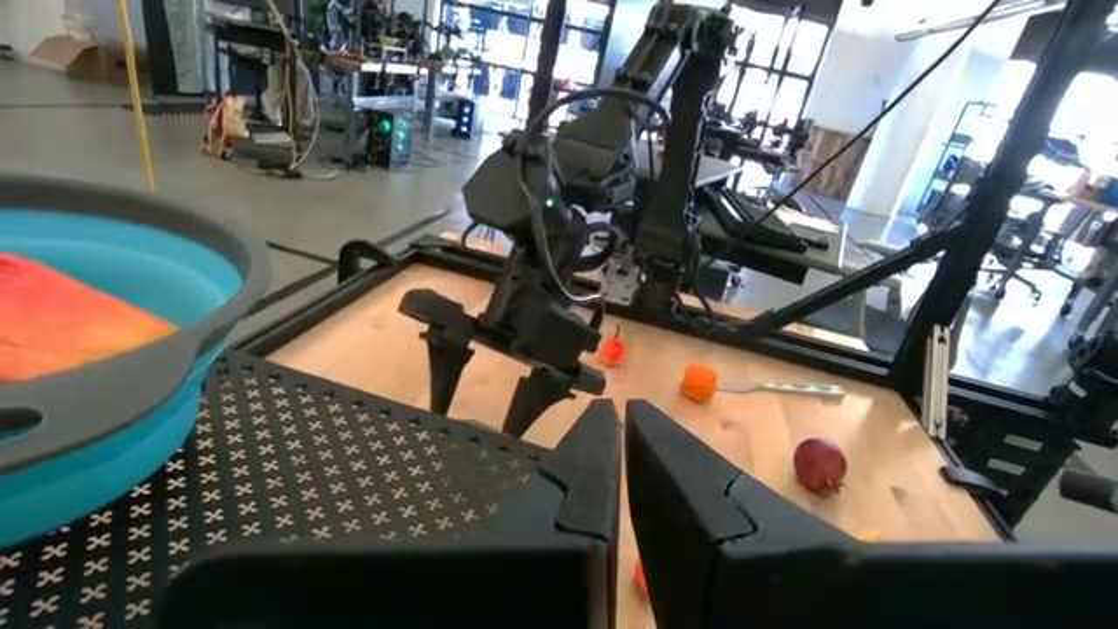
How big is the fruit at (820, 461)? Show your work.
Real size ≈ 5.2 cm
Edge pixels: (820, 439), (820, 495)
Apparent size = 495 - 439 = 56 px
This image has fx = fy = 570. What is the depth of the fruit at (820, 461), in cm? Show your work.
Depth = focal length × real size / apparent size = 570 × 5.2 / 56 = 52.9 cm
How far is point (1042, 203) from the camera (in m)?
4.345
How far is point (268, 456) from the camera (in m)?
0.245
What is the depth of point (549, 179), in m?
0.404
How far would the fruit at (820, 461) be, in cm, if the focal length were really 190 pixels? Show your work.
Depth = focal length × real size / apparent size = 190 × 5.2 / 56 = 17.6 cm
